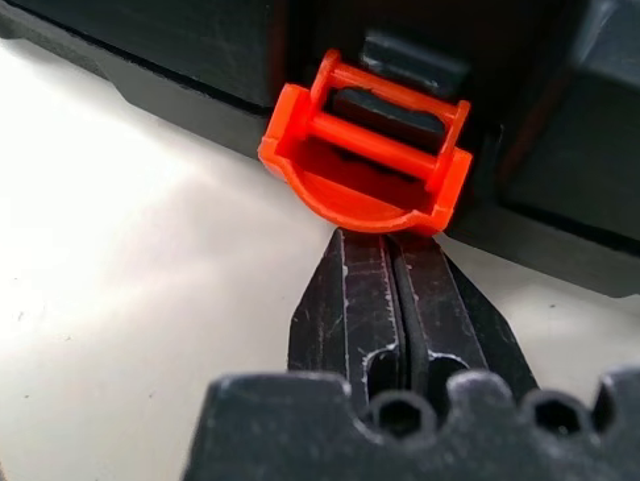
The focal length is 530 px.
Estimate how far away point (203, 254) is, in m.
0.109
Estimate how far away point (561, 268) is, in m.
0.091
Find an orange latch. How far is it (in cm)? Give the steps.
Location: (369, 148)
Edge pixels: (273, 113), (463, 187)
Size in pixels = sqrt((463 - 273)^2 + (187 - 113)^2) = 204 px
True size ≈ 2.7 cm
Depth = focal length * true size / size in pixels = 530 * 2.7 / 204 = 7.0 cm
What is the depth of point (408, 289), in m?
0.072
